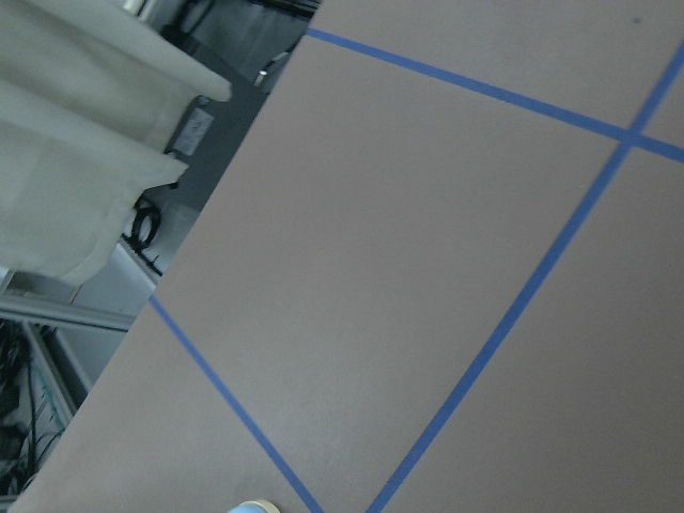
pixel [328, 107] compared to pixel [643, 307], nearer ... pixel [643, 307]
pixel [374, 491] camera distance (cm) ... 42.0
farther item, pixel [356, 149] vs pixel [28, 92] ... pixel [28, 92]
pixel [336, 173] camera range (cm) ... 52.2
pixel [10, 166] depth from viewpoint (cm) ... 97.9
